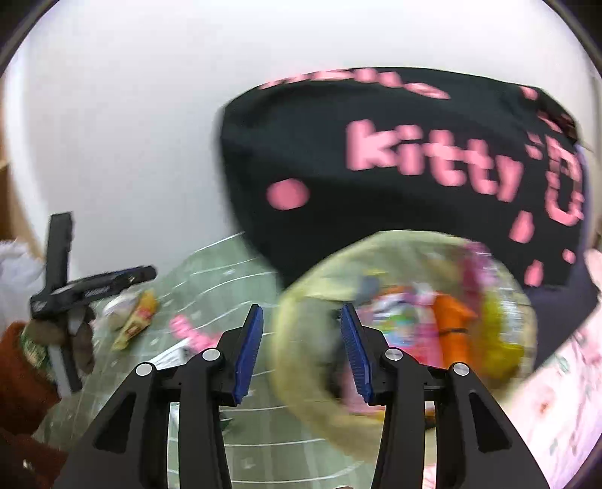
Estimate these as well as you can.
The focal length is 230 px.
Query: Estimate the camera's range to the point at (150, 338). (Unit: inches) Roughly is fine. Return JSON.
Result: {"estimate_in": 14}
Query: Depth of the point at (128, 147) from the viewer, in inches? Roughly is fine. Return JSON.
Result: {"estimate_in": 11}
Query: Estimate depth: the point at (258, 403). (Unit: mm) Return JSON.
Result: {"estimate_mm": 239}
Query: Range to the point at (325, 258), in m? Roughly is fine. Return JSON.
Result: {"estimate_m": 0.28}
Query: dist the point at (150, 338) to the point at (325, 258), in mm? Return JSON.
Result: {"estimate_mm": 352}
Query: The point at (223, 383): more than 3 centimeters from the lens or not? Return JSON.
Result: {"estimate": true}
